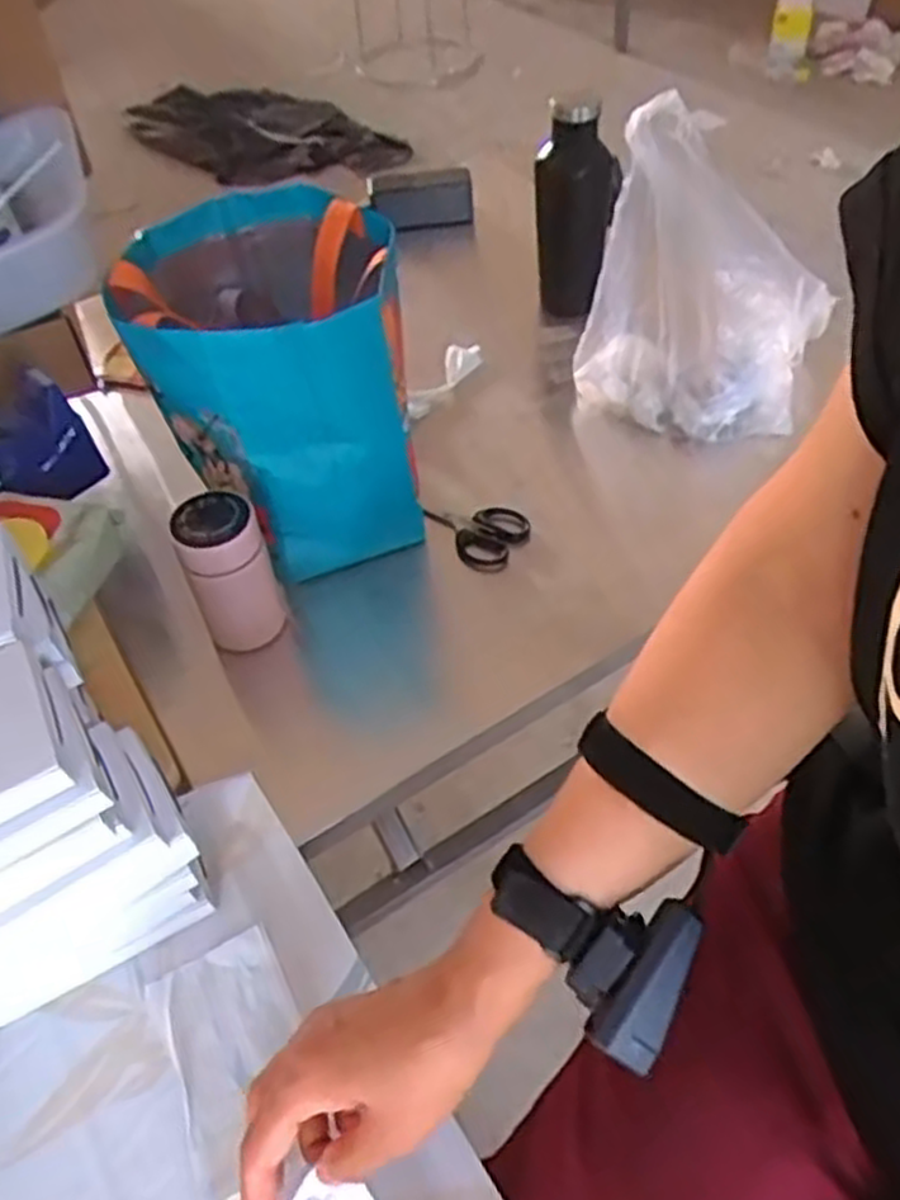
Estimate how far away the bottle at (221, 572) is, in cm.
71.6
